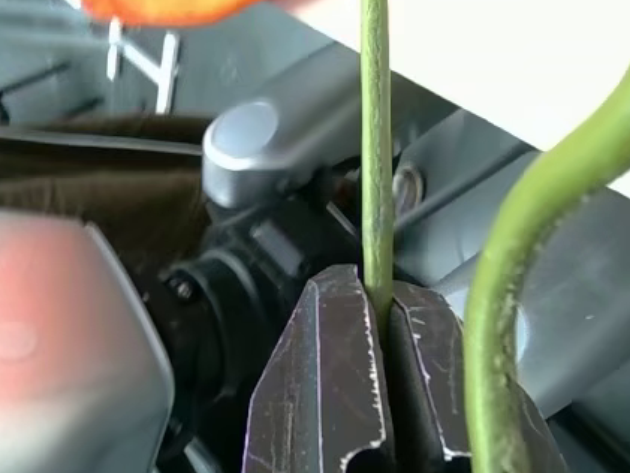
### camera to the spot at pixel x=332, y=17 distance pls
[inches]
8

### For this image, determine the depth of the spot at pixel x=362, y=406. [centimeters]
6

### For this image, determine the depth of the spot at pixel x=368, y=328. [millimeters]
70

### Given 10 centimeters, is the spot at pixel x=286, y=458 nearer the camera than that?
Yes.

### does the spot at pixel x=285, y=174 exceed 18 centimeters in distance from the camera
Yes.

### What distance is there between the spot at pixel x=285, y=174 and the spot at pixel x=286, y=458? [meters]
0.32

